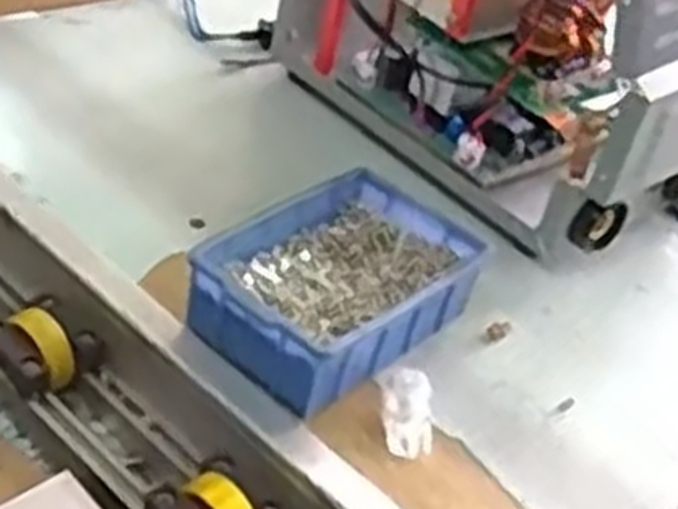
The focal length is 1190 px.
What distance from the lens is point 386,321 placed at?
0.59 metres

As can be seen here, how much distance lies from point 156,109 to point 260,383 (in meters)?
0.29

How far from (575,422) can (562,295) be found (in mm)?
104

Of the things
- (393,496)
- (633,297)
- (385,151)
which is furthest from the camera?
(385,151)

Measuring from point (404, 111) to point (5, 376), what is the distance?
32.4 cm

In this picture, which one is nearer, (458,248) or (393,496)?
(393,496)

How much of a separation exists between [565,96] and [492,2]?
2.92 inches

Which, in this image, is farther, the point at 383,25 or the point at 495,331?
the point at 383,25

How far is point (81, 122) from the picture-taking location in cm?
80.0

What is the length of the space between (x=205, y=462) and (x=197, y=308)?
0.08 m

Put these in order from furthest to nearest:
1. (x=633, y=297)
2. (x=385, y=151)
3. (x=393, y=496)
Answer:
1. (x=385, y=151)
2. (x=633, y=297)
3. (x=393, y=496)

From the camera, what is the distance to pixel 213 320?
0.61m

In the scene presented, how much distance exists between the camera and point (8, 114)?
800 millimetres

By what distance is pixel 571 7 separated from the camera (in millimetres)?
726

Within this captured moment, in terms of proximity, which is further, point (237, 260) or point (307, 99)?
point (307, 99)

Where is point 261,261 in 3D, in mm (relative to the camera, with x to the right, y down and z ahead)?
(-41, 4, 637)

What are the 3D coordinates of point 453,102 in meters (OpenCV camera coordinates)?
(0.074, -0.099, 0.779)

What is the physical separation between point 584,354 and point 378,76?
0.25 meters

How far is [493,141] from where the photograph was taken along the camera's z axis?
775mm

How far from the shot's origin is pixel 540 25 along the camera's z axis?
730 millimetres

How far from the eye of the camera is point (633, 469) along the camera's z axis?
0.62 m

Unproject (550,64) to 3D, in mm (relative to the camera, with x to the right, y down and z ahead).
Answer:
(130, -118, 744)

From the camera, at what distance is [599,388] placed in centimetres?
66.1
